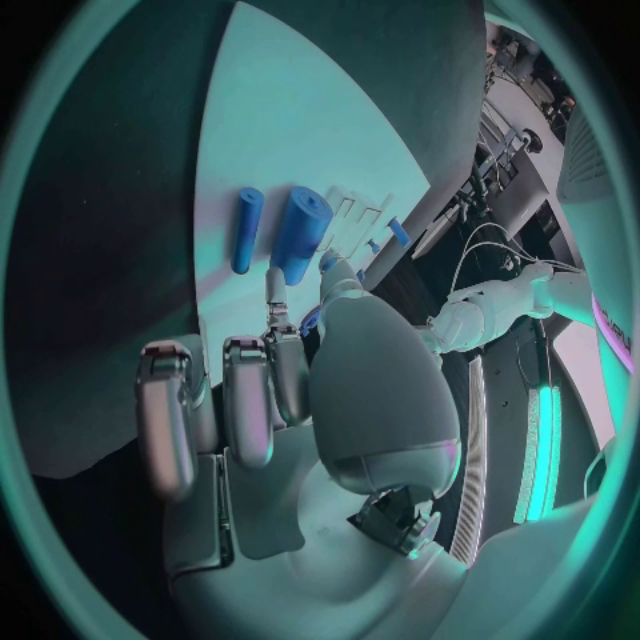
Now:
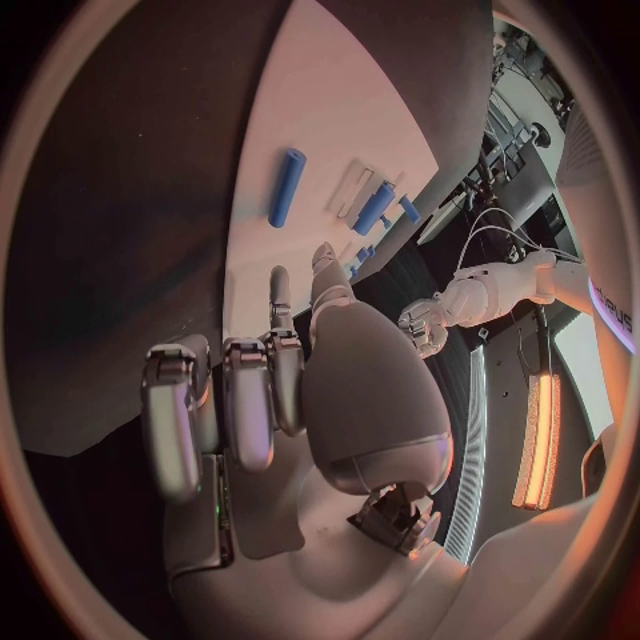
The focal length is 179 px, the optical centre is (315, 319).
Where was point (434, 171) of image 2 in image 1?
[425, 189]
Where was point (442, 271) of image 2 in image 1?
[438, 285]
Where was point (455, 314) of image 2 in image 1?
[449, 342]
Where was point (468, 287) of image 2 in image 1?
[463, 311]
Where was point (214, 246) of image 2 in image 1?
[180, 293]
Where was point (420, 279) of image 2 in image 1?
[416, 293]
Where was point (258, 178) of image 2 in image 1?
[216, 223]
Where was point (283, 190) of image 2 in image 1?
[243, 235]
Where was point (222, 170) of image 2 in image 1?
[174, 220]
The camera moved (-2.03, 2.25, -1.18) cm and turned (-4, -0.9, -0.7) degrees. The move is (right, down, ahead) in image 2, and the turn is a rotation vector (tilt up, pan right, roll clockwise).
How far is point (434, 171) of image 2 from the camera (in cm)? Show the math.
Match in image 1: (425, 189)
Lens distortion: too large to triangulate
Depth by eye ≈ 27.0 cm
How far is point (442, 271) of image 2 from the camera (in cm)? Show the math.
Match in image 1: (438, 285)
Lens distortion: too large to triangulate
Depth by eye ≈ 237.3 cm
